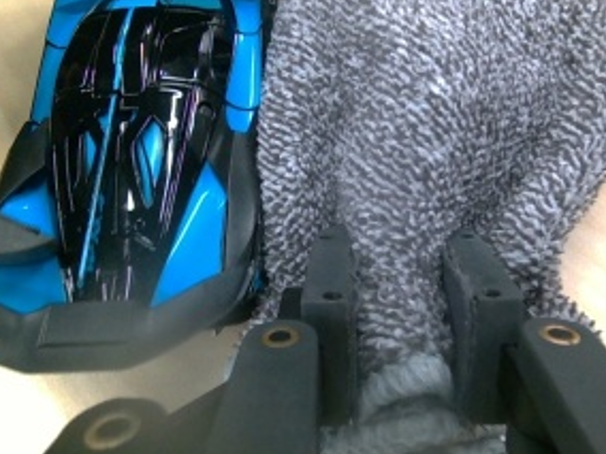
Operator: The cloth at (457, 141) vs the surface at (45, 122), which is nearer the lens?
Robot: The cloth at (457, 141)
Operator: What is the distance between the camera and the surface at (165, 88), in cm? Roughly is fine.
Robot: Approx. 11 cm
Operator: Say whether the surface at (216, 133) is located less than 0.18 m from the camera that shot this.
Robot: Yep
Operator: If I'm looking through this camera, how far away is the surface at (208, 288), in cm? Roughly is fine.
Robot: Approx. 9 cm
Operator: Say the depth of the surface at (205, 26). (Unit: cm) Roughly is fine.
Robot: Approx. 13 cm
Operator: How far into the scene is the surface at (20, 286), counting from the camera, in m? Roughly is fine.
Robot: Approx. 0.10 m
